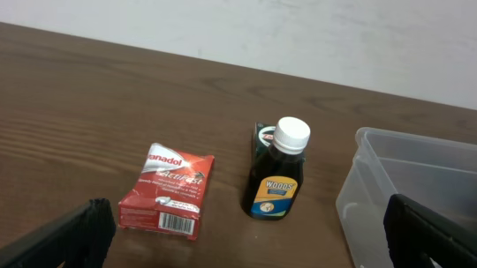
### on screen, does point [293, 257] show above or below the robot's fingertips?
below

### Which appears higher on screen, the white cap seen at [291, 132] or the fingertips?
the white cap seen at [291, 132]

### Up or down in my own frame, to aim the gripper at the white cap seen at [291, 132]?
down

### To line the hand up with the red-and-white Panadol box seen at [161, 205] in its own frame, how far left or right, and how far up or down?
left: 69 millimeters; down: 110 millimeters

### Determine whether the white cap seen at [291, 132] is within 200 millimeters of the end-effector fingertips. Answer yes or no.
yes

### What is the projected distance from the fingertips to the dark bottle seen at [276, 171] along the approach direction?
137 millimeters

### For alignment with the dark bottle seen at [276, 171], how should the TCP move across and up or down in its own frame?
right: 32 millimeters; down: 91 millimeters

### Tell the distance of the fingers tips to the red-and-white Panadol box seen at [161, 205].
172 millimeters

